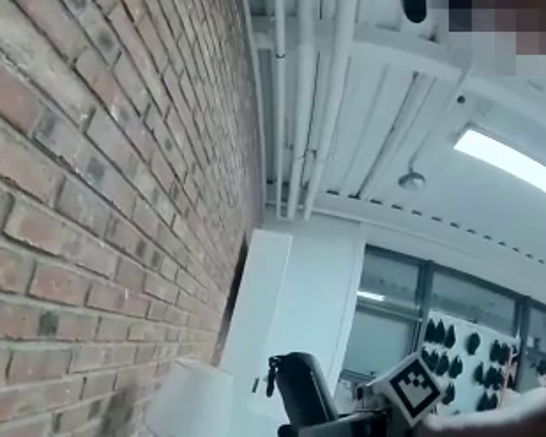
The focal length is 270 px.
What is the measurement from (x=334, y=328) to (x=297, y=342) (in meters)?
0.418

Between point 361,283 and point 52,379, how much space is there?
3375 mm

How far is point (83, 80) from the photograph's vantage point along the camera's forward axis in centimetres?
30.8

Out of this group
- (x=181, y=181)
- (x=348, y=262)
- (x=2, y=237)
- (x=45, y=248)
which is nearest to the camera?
(x=2, y=237)

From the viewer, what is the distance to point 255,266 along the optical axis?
179.6 cm

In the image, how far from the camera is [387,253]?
3520 millimetres

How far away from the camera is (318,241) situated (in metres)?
3.077

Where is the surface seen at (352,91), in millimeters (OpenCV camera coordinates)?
(592, -909, 2030)

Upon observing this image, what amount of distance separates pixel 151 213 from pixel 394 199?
10.179ft

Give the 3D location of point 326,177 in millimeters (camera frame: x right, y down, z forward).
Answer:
(557, -429, 3039)

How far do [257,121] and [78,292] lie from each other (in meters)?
1.665

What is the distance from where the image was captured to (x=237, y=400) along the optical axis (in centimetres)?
141.6

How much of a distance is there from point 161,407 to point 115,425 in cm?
15.2

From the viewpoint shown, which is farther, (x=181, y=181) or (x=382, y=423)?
(x=181, y=181)

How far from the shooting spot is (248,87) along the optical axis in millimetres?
1429

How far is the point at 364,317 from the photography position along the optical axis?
3.110 meters

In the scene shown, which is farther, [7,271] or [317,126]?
[317,126]

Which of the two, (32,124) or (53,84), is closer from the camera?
(32,124)

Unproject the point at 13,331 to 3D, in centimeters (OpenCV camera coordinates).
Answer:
(-29.7, 11.6, 19.1)

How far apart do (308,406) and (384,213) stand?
129.71 inches

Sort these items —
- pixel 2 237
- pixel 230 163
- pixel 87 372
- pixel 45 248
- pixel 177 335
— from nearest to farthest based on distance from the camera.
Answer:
pixel 2 237, pixel 45 248, pixel 87 372, pixel 177 335, pixel 230 163

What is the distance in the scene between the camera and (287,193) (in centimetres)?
281.1

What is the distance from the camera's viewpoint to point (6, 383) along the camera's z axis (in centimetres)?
16.7
